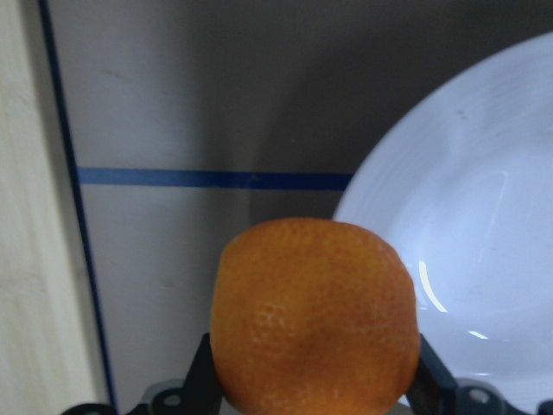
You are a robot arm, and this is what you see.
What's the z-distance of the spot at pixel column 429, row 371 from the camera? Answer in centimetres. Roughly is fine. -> Around 12 centimetres
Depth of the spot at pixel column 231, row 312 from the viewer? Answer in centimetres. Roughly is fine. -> Around 13 centimetres
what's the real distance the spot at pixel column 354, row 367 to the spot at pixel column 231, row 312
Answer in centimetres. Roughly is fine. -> Around 4 centimetres
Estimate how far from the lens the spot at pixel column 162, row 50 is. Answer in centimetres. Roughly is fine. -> Around 19 centimetres
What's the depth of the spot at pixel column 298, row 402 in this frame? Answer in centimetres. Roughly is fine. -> Around 12 centimetres
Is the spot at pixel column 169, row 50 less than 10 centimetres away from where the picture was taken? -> No
